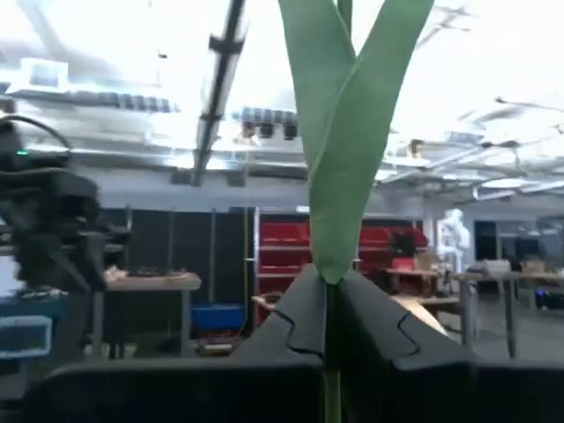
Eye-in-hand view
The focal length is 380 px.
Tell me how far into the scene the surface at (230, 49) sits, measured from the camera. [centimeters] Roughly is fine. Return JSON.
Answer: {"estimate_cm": 244}
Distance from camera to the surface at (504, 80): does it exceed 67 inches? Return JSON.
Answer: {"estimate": true}
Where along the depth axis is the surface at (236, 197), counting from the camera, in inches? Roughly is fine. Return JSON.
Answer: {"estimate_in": 188}
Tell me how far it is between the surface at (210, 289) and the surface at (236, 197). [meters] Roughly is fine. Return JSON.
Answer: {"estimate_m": 1.22}
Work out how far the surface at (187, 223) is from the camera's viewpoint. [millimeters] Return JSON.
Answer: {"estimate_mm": 4307}
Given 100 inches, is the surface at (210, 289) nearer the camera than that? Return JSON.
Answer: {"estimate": false}
